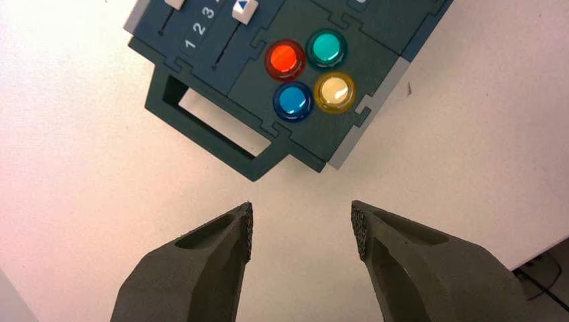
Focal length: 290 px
Hey, which is nearer the camera, the spot at (547, 208) or the spot at (62, 149)?
1) the spot at (62, 149)
2) the spot at (547, 208)

2

From the camera, how far is the spot at (554, 40)?
1) 0.284 m
2) 0.133 m
3) 0.604 m

1

Distance from camera: which is greater, the spot at (290, 293) or the spot at (243, 55)?
1) the spot at (243, 55)
2) the spot at (290, 293)

2

Distance of the handle located at (209, 128) from camera < 0.49 m?
1) No
2) Yes

2

Which of these is closer to the viewer: the spot at (392, 152) or the spot at (277, 140)?
1) the spot at (392, 152)
2) the spot at (277, 140)

2

Estimate the real-world distance between the handle located at (209, 128) and the spot at (547, 208).
1) 0.592 m
2) 1.008 m
3) 0.347 m

3

